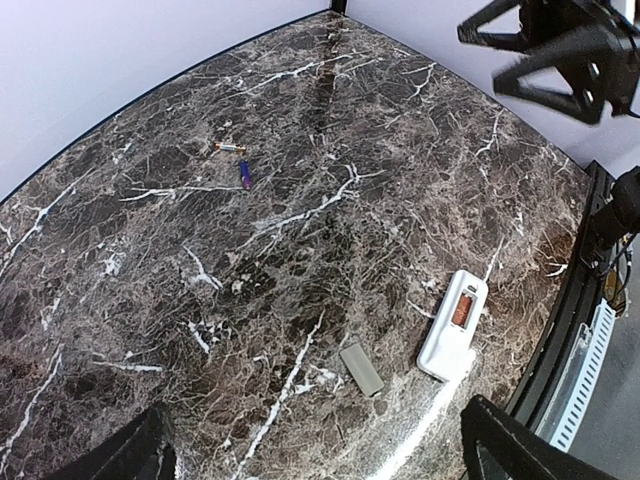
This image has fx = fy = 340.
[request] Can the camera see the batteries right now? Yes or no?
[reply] yes
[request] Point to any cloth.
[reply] cloth not found
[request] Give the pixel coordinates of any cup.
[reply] not in view
